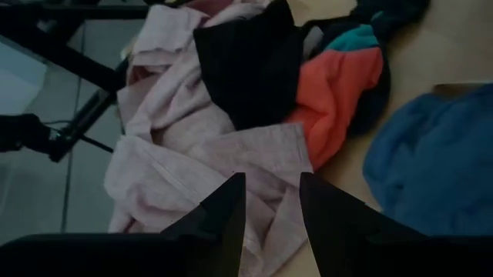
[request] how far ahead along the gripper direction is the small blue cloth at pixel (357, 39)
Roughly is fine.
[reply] 14 cm
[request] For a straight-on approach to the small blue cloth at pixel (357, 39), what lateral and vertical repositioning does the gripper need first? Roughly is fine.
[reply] right: 9 cm; up: 6 cm
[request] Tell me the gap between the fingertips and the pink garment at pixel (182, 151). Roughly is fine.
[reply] 17 cm
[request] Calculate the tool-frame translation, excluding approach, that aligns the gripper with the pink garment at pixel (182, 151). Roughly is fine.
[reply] left: 8 cm; down: 5 cm
